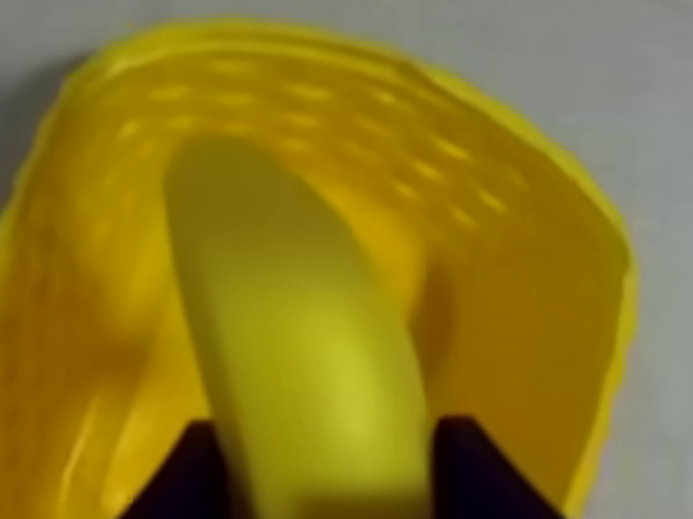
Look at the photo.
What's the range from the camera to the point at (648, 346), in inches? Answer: 15.3
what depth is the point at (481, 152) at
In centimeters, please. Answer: 29.2
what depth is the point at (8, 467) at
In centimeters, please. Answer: 26.7
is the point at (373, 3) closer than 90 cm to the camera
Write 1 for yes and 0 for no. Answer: 1
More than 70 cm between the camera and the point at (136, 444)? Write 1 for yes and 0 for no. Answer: 0
